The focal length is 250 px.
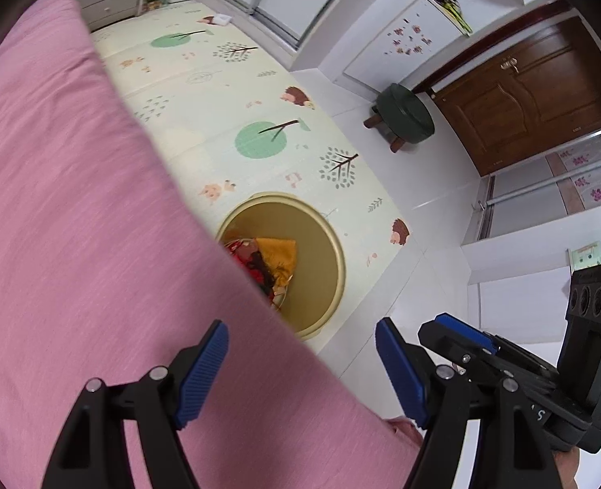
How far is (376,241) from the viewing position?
3.165 ft

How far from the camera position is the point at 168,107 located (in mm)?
675

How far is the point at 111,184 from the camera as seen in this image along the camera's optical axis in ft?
0.463

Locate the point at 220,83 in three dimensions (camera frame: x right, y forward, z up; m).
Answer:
(-0.311, 0.795, 0.637)

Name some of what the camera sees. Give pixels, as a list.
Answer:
- brown door [532,93]

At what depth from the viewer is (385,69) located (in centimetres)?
97.6

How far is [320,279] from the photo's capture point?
0.585 metres

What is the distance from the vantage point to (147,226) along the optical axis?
15.0 cm

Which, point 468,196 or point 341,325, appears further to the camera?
point 468,196

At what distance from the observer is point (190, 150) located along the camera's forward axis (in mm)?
688

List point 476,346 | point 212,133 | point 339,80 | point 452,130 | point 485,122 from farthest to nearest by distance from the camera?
point 452,130
point 485,122
point 339,80
point 212,133
point 476,346

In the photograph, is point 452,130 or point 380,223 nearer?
point 380,223

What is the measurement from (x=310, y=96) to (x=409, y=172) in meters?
0.655

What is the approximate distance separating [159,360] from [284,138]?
87.8cm

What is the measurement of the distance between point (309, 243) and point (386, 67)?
41.48 inches

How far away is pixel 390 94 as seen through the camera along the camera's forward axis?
3.183ft

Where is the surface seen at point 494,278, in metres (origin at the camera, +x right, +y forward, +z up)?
(1.134, 1.124, -0.180)

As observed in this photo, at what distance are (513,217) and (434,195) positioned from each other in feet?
1.944
